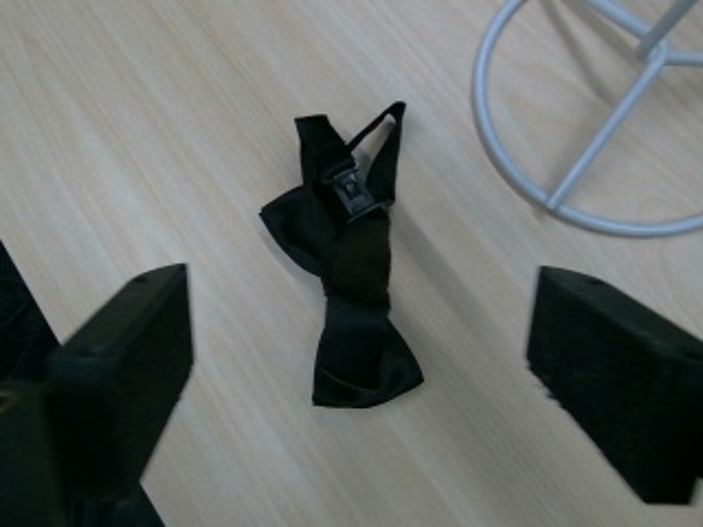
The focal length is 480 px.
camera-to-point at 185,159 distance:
9 inches.
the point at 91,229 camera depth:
9 inches.
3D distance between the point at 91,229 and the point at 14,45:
5 inches.
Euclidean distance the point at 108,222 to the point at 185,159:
2 inches.
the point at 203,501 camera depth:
8 inches.
